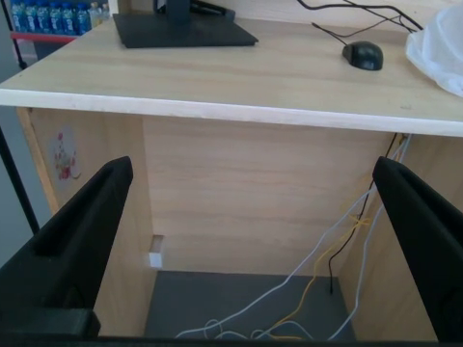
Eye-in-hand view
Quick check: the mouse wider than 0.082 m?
nope

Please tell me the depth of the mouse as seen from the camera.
Somewhere near 0.49 m.

